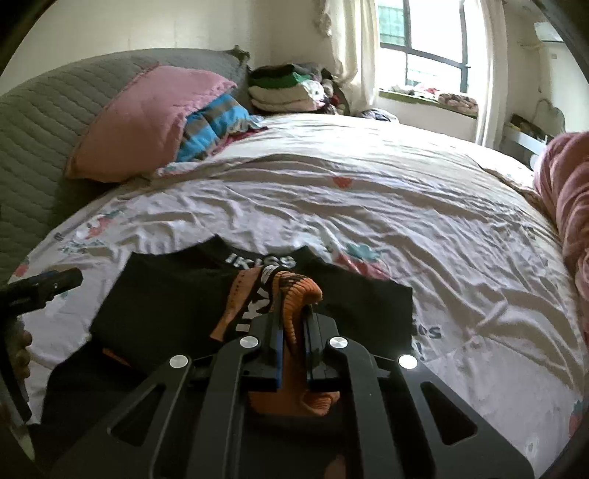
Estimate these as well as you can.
Input: What's the camera's distance to pixel 251,98? No need to be exact.
Output: 147 centimeters
Input: What's the camera's distance to the pink pillow seen at 147,122? No need to be exact.
Output: 48 centimeters
Input: What's the camera's distance to the orange cuff seen at 298,295? No need to be exact.
Output: 10 centimeters
Input: What's the camera's distance to the blue striped cloth seen at 214,125? No need to be exact.
Output: 66 centimeters
Input: What's the camera's distance to pixel 209,157? No need to be exact.
Output: 65 centimeters
Input: What's the camera's distance to pixel 139,254? No need to be exact.
Output: 30 centimeters
